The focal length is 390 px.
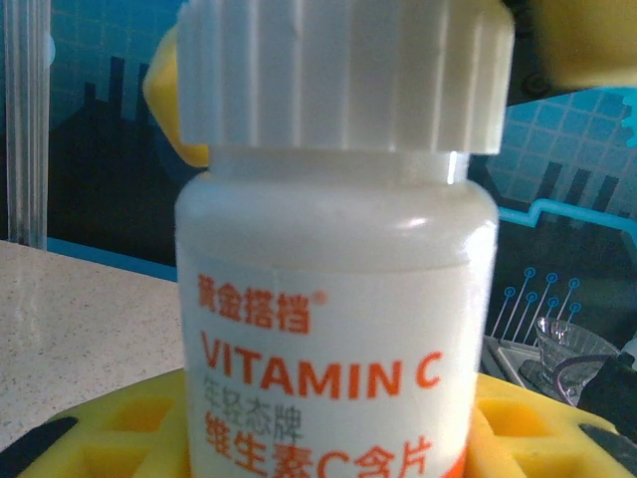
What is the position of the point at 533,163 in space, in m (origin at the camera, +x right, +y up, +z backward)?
(0.316, 0.109, -0.564)

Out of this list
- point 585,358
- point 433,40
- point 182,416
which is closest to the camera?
point 433,40

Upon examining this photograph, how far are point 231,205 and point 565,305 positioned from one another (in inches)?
28.31

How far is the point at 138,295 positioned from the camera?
1.745ft

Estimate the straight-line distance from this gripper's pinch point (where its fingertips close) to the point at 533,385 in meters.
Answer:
0.55

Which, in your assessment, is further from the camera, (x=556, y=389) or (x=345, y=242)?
(x=556, y=389)

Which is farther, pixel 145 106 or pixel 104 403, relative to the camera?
pixel 145 106

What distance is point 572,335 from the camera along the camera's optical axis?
0.53 m

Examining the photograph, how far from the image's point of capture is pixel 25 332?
0.41 metres

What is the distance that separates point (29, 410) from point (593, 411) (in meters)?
0.47

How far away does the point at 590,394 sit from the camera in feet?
1.07

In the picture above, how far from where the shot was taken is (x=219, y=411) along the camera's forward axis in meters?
0.05

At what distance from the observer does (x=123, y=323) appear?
465mm

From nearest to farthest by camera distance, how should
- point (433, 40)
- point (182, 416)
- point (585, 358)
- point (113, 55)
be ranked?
point (433, 40)
point (182, 416)
point (585, 358)
point (113, 55)

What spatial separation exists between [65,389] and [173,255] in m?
0.32

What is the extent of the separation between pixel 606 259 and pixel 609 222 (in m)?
0.06

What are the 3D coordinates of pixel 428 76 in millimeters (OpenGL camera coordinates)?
(11, 17, -39)

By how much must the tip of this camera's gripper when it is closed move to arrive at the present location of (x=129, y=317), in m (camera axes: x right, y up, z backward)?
(-0.236, -0.064, -0.387)

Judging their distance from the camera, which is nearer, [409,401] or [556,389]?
[409,401]

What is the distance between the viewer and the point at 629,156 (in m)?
0.55

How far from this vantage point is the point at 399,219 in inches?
1.58

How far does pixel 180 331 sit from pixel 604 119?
2.111 ft

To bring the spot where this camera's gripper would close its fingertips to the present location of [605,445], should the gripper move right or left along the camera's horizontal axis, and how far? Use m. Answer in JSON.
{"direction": "right", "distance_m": 0.041}

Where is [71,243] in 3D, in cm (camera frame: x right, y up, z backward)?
(-42.2, -0.9, -65.5)

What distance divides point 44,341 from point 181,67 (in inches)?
18.44

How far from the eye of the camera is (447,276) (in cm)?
4.2

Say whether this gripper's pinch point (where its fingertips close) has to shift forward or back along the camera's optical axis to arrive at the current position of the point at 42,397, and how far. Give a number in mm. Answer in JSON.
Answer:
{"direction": "forward", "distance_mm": 245}
